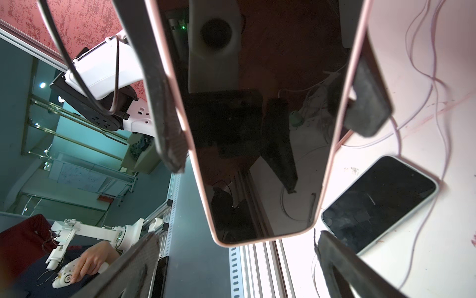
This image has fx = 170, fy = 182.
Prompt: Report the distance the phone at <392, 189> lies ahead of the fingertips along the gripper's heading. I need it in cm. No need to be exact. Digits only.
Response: 13

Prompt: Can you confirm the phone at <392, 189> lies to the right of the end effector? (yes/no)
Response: Yes.

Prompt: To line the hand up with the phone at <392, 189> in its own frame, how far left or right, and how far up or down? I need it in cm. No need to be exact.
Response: right 23, down 8

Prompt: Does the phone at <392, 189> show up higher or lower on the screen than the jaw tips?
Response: Higher.

